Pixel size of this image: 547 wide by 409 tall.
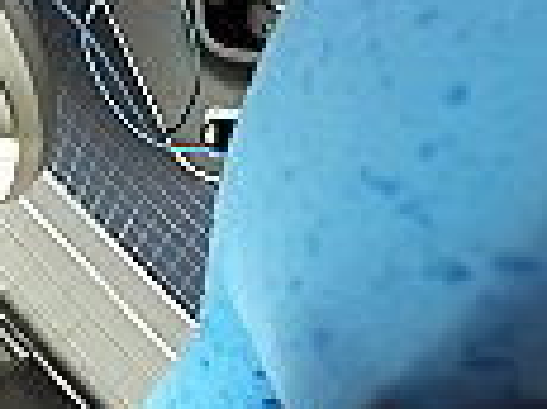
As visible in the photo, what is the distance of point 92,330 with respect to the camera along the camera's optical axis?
995 mm

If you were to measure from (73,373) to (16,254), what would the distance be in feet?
1.113

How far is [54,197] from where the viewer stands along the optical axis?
1076 mm

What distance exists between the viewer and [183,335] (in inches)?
41.50

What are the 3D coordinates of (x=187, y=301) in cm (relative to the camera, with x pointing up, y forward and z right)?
(-25.9, 109.2, -22.8)

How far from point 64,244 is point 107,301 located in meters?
0.191

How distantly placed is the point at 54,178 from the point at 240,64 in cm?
91.6

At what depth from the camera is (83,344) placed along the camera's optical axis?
0.968m

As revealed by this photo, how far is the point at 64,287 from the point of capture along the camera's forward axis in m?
1.027

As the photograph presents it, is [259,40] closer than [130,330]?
Yes

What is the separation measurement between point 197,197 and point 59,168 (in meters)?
0.449

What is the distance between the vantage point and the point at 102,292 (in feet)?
3.475

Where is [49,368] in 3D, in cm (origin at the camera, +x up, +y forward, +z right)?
(-37.0, 90.7, -50.4)

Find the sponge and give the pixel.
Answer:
(439, 197)

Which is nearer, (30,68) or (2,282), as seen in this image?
(30,68)

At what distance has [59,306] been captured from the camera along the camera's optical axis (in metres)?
0.996

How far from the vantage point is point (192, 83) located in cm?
45.0
